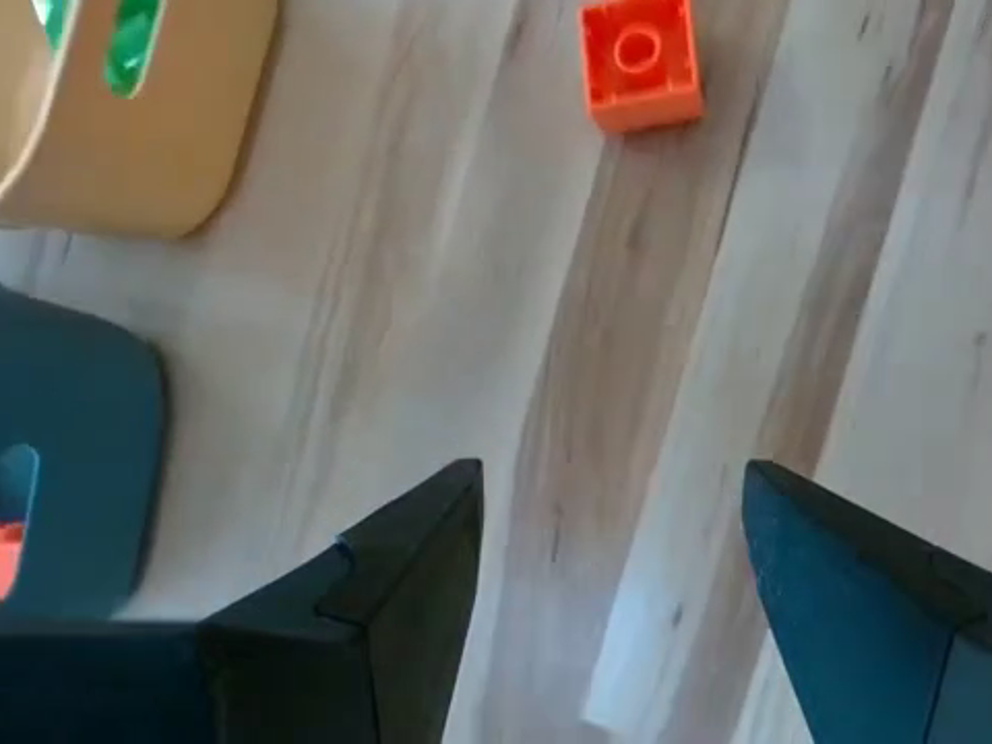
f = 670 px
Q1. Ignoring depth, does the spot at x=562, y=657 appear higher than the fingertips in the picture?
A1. no

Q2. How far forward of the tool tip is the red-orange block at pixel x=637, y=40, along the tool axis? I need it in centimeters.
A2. 11.8 centimeters

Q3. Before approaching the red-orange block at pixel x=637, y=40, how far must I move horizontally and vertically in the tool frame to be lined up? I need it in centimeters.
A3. right by 1.1 centimeters, then up by 8.2 centimeters

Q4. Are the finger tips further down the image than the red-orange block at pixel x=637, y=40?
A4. yes

